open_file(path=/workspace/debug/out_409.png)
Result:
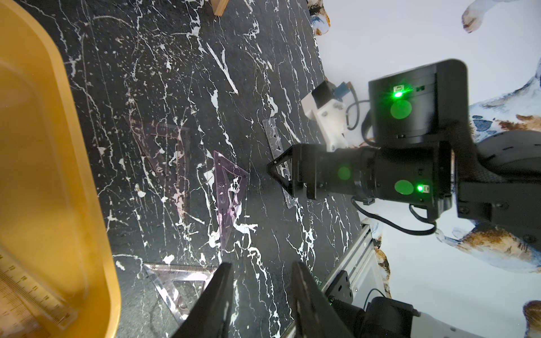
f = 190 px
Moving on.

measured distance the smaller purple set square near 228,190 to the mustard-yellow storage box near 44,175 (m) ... 0.176
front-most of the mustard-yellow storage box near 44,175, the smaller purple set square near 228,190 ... mustard-yellow storage box
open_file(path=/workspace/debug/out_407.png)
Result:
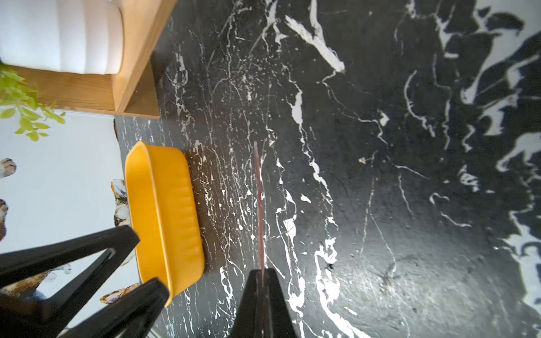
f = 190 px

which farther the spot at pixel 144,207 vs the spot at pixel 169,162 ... spot at pixel 144,207
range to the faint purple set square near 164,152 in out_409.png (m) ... 0.221
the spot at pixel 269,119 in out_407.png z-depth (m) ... 0.204
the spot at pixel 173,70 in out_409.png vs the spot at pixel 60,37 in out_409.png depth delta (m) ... 0.068
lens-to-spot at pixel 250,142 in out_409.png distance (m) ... 0.311
